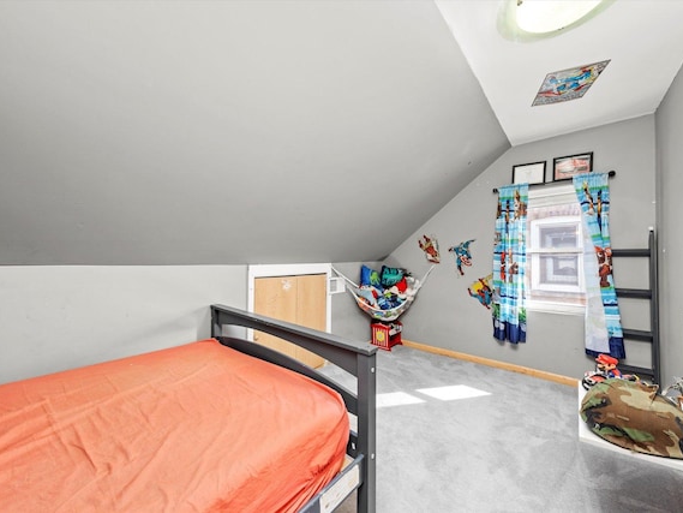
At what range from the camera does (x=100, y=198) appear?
50.2 inches

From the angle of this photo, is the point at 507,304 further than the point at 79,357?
Yes

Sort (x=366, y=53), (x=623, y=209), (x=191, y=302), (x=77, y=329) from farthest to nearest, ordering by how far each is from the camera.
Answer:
(x=623, y=209) → (x=191, y=302) → (x=77, y=329) → (x=366, y=53)

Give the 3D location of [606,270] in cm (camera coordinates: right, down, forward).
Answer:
(215, 12, 235)

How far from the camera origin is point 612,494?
4.50 feet

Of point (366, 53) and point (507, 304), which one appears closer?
point (366, 53)

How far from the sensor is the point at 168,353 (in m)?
1.65

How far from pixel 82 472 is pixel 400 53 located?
1.89m

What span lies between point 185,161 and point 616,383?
2.03 meters

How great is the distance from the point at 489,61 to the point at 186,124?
1652 mm

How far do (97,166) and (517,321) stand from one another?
3.21 meters

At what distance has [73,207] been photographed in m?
1.26

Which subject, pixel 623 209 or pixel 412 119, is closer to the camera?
pixel 412 119

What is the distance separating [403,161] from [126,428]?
81.8 inches

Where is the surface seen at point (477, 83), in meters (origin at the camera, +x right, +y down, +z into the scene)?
(0.87, -1.11, 1.86)

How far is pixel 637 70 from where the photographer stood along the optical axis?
1.74 m

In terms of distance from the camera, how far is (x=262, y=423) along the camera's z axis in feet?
3.09

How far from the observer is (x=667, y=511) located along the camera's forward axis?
4.20ft

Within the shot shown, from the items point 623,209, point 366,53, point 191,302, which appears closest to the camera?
point 366,53

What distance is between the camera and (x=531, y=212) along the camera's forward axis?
2814 mm

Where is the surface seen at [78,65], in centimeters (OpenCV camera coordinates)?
(-80, -58, 90)

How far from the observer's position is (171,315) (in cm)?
187

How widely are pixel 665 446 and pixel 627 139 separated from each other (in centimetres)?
245
